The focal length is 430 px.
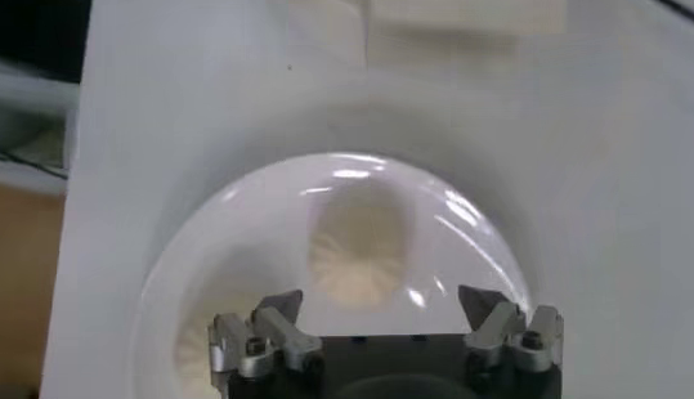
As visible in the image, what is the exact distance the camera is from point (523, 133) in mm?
367

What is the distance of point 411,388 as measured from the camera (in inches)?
5.19

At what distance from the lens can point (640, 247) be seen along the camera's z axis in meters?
0.365

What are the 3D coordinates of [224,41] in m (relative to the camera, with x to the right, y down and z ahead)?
(-0.102, -0.132, 0.362)

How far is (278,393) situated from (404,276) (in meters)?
0.225

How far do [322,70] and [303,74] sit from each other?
0.055ft

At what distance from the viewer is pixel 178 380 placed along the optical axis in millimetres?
334

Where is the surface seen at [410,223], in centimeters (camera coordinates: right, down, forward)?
(5.2, 2.0, 34.8)

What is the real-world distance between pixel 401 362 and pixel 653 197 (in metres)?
0.345

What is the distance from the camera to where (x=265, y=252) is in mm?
346

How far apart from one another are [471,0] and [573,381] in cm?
34.1

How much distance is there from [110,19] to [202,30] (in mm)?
74

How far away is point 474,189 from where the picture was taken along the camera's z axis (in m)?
0.363

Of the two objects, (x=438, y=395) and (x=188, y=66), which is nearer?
(x=438, y=395)

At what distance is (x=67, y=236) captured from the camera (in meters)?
0.350

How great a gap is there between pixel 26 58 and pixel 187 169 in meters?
0.616

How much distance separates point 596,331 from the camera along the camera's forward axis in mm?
361

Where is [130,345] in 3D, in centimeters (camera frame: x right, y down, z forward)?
(-16.0, 10.9, 32.0)

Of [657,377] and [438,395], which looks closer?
[438,395]

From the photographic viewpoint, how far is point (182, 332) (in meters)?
0.335
